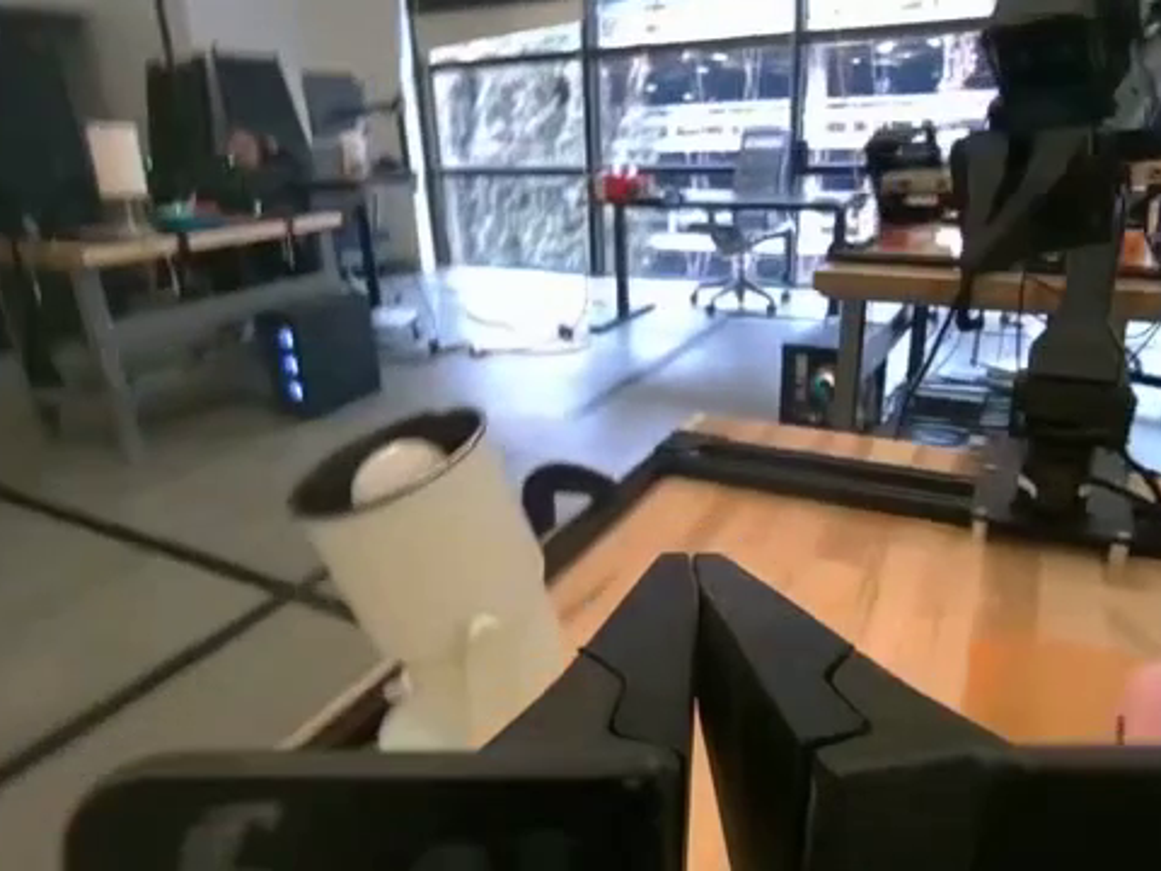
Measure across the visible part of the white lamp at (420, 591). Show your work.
Actual size: about 9.8 cm
Endpoints: (357, 615), (538, 547)
Apparent size = sqrt((538 - 357)^2 + (615 - 547)^2) = 193 px
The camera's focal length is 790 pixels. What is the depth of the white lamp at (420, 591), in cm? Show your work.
Depth = focal length * actual size / apparent size = 790 * 9.8 / 193 = 40.1 cm
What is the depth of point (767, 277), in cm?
475.3
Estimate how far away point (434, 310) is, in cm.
505.6
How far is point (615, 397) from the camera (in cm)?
356.5
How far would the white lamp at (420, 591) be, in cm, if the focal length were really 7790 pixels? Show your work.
Depth = focal length * actual size / apparent size = 7790 * 9.8 / 193 = 395.6 cm
